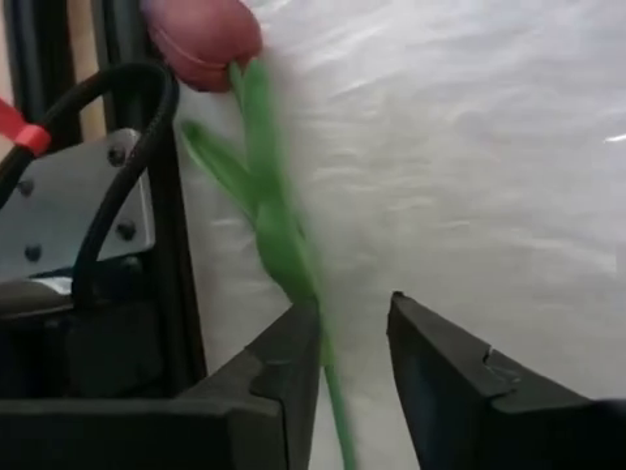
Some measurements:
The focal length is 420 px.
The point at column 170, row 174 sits 18 centimeters from the camera.
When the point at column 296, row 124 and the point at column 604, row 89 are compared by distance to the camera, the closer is the point at column 604, row 89.
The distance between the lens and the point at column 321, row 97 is 17 centimeters.
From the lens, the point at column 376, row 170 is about 16 centimeters away.
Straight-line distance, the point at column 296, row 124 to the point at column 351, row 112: 2 centimeters.
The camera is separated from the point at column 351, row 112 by 16 centimeters.
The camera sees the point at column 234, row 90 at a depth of 17 centimeters.
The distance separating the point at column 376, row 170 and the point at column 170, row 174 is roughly 8 centimeters.
